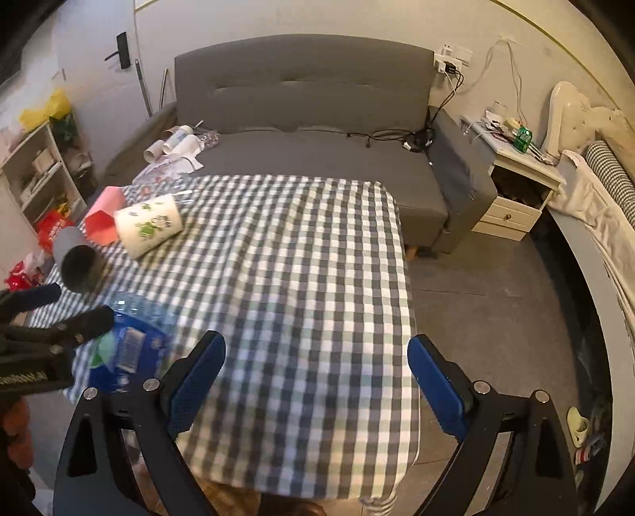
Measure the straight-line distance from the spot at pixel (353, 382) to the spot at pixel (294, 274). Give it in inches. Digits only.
5.0
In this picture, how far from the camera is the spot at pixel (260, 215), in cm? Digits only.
30.9
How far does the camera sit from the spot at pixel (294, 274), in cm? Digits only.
26.0
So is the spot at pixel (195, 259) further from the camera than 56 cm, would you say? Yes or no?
no
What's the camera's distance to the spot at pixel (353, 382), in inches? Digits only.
7.6
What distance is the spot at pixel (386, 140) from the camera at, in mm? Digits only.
892
